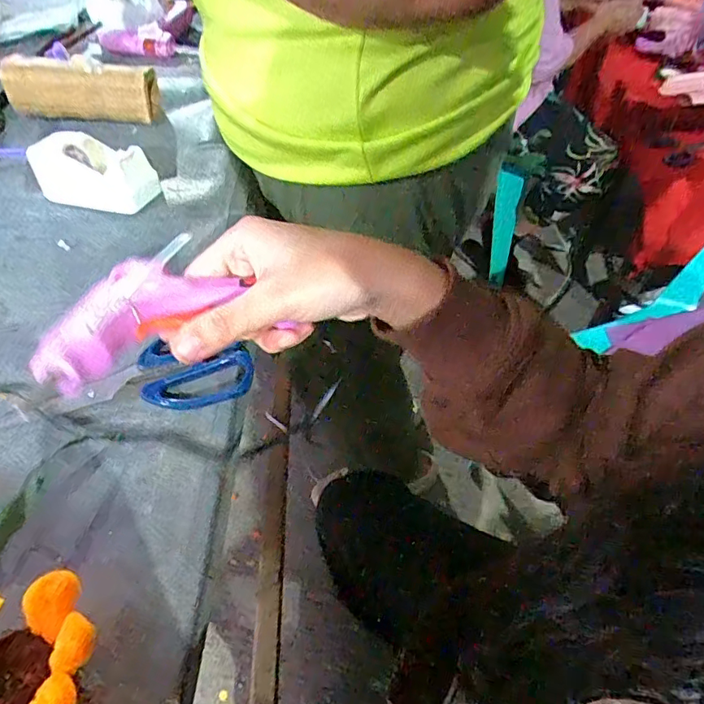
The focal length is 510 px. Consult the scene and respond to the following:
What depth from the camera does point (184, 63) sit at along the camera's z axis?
616mm

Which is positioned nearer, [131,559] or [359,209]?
[131,559]

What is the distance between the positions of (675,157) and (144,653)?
4.001 ft

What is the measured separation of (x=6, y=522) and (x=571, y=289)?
1400 millimetres

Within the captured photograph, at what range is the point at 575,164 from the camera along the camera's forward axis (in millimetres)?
1090

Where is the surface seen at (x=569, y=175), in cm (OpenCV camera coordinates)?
(47.5, -38.6, 110.7)

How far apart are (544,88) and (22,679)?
50.51 inches

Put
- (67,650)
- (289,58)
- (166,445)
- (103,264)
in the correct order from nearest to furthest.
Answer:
(67,650) < (166,445) < (289,58) < (103,264)

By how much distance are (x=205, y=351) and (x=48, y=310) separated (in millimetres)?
222

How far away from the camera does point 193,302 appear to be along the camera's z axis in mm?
268

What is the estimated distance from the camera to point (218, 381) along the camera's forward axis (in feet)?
1.149

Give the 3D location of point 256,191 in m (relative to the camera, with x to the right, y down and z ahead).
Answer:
(-0.089, -0.150, 0.475)

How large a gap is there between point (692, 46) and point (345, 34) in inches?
57.20

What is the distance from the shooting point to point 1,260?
425 mm

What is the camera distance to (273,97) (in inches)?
15.65

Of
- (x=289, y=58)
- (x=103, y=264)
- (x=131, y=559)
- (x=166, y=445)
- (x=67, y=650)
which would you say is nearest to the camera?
(x=67, y=650)

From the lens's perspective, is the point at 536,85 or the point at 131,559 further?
the point at 536,85

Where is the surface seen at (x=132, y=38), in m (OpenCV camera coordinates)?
(-0.283, -0.405, 0.655)

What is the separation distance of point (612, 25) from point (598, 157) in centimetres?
37.3

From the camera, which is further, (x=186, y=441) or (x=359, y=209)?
(x=359, y=209)

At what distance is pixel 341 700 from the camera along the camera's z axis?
2.844ft

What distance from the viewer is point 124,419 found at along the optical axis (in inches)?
13.29

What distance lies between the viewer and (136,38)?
655 mm
